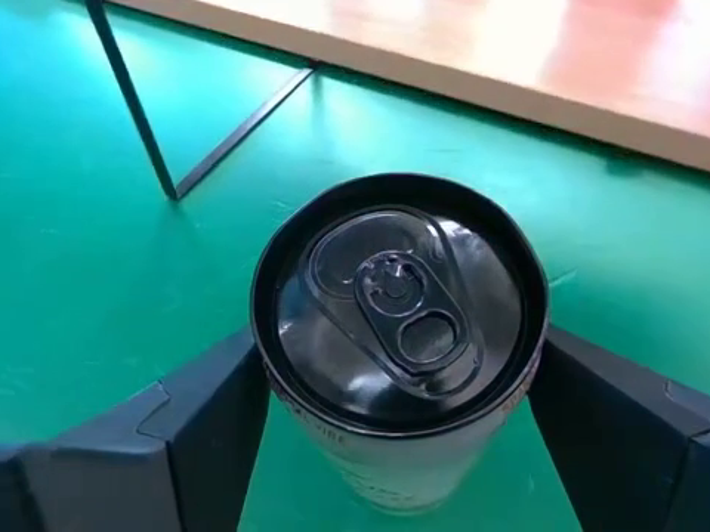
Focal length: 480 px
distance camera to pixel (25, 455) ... 3.7 centimeters
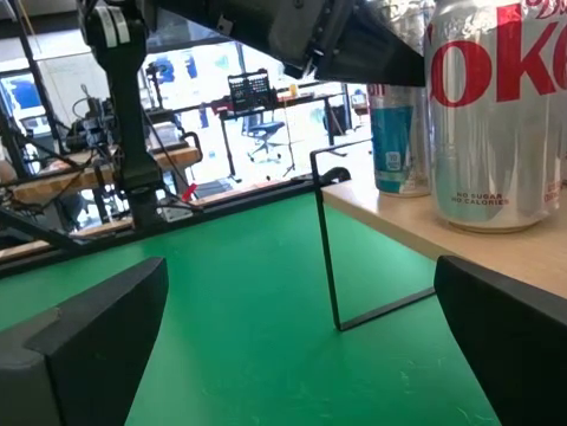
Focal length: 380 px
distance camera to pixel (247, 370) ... 33.2 centimeters
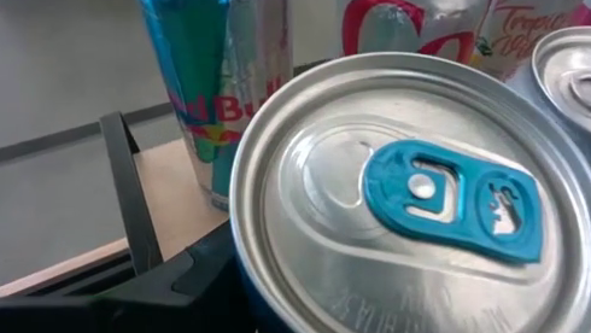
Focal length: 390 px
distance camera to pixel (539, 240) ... 6.1 centimeters
